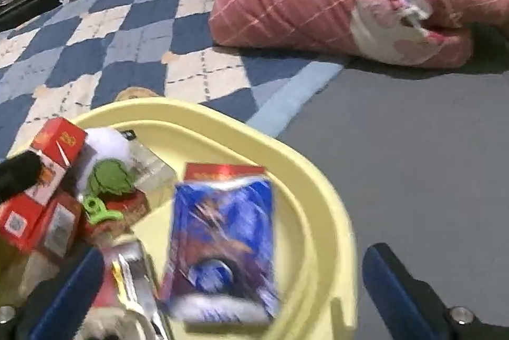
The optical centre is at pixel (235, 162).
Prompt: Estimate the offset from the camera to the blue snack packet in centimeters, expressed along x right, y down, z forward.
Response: (-0.7, 5.6, 17.0)

